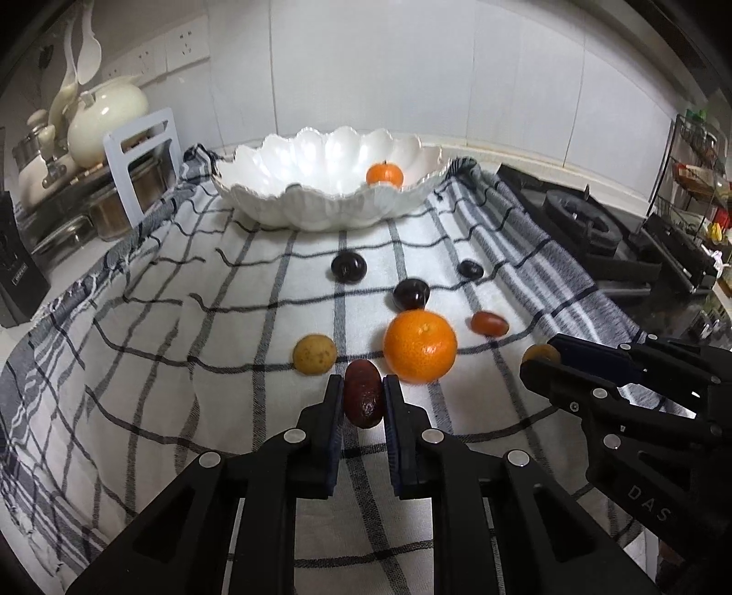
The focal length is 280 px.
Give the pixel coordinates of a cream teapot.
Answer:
[108, 119]

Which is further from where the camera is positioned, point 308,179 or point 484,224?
point 308,179

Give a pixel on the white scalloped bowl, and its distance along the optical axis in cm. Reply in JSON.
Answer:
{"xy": [293, 202], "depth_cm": 21.3}

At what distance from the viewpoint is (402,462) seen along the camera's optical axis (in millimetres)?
72

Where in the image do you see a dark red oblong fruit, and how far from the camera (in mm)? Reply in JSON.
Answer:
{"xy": [363, 395], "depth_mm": 113}

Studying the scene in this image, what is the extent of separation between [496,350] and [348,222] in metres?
0.169

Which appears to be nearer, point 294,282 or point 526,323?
point 526,323

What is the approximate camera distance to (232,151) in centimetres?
40.7

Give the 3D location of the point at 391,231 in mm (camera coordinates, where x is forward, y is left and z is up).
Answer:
(281, -29, 82)

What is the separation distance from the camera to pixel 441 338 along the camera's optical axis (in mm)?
152

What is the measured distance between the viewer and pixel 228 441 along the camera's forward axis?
0.451ft

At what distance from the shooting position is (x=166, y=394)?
0.506ft

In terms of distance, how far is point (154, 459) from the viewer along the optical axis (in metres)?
0.121

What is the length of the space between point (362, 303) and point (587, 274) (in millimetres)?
208

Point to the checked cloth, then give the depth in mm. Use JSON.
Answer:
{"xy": [160, 348], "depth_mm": 180}

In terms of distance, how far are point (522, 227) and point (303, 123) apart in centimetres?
38.0

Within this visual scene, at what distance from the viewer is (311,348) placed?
16.1cm

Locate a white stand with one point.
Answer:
[136,152]

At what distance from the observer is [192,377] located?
0.158 meters

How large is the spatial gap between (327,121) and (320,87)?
0.213 feet

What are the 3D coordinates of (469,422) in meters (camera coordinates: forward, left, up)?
(0.149, -0.063, -0.066)

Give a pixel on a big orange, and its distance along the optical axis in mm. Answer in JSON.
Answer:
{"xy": [420, 346], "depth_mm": 149}

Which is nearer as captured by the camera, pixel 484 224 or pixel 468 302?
pixel 468 302
